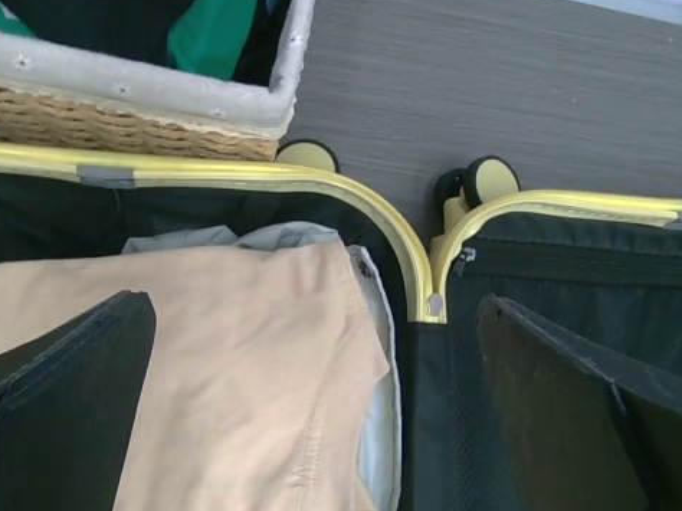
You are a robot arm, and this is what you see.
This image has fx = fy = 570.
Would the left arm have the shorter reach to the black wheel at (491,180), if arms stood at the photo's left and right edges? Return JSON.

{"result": "no"}

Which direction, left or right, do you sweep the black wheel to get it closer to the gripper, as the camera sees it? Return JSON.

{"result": "left"}

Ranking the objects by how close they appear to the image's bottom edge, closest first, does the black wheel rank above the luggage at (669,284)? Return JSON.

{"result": "no"}

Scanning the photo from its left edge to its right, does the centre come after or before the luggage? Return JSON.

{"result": "before"}

